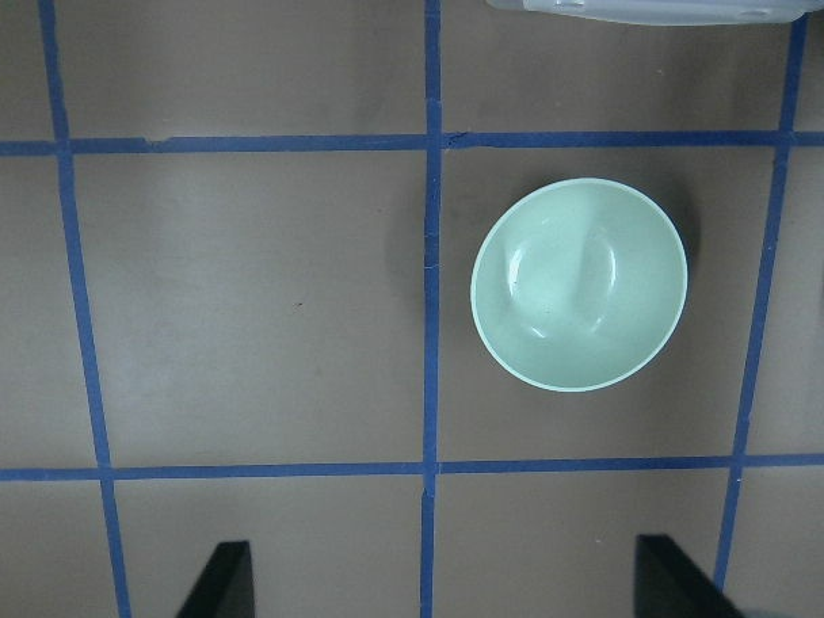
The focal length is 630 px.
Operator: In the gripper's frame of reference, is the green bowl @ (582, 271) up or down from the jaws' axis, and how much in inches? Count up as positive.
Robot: 2.5
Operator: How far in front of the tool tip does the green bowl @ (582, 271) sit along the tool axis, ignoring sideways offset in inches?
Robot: 11.4
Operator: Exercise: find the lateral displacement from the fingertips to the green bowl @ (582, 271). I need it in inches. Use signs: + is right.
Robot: 4.7
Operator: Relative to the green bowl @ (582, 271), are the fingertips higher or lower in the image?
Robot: lower
